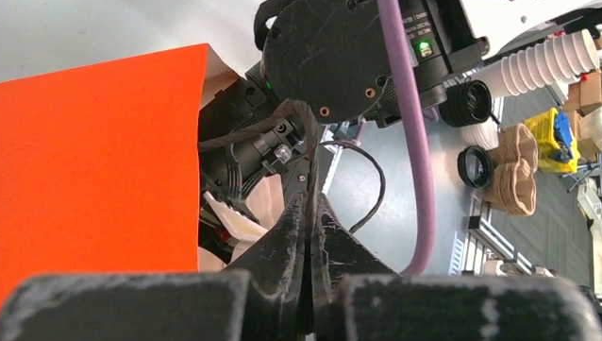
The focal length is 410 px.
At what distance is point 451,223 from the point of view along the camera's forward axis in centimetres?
81.7

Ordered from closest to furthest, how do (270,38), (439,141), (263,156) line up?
(270,38)
(263,156)
(439,141)

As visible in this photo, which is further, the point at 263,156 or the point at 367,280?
the point at 263,156

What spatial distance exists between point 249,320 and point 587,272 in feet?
15.369

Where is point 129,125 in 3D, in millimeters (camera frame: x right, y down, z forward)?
(-82, -22, 196)

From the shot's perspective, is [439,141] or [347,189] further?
[439,141]

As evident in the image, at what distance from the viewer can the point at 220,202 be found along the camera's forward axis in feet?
0.714

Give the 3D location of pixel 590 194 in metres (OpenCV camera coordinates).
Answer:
(2.925, 0.240, 3.990)

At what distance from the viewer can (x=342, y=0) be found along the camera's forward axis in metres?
0.175

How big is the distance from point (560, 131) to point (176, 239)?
12.838 feet

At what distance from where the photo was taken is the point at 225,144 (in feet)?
0.771

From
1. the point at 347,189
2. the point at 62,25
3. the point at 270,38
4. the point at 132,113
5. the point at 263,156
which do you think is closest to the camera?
the point at 270,38

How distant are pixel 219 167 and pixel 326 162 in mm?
396

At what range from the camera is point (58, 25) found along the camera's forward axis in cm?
42.0

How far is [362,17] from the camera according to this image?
0.176 m

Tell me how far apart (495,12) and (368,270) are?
24.3 cm

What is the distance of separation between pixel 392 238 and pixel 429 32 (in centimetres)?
49.7

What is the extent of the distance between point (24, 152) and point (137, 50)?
288 mm

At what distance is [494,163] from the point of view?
933 mm

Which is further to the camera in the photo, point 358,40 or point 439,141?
point 439,141

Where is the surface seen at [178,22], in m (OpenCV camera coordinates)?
(-0.154, -0.188, 0.508)

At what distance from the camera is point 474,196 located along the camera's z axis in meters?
0.894

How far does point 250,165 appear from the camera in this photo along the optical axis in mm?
242
